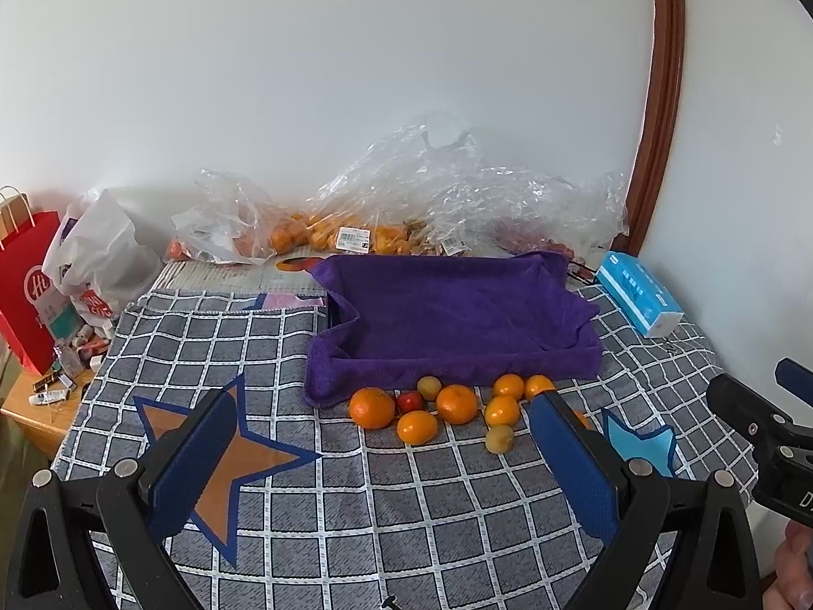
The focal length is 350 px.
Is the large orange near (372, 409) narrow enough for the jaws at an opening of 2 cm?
No
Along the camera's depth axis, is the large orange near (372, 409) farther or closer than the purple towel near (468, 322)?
Closer
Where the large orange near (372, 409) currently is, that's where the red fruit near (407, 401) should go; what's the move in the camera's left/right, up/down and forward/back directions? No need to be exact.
Left by 3 cm, down by 0 cm and back by 2 cm
